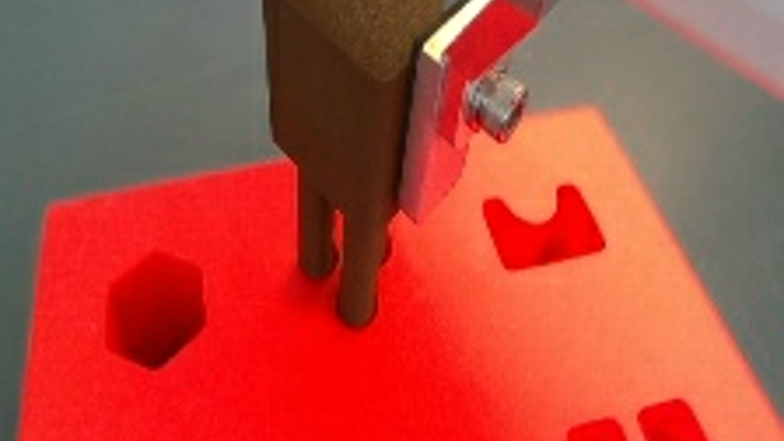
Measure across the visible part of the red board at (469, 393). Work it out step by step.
True size ≈ 23.3 cm
Edges: (26, 393), (761, 393)
Size in the image = 761 - 26 = 735 px
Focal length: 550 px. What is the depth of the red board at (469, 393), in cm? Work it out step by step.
Depth = focal length × true size / size in the image = 550 × 23.3 / 735 = 17.4 cm
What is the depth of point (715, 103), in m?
0.316
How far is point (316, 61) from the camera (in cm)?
12.1
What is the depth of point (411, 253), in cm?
19.8
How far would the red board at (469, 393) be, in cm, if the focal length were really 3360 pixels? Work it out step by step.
Depth = focal length × true size / size in the image = 3360 × 23.3 / 735 = 106.5 cm
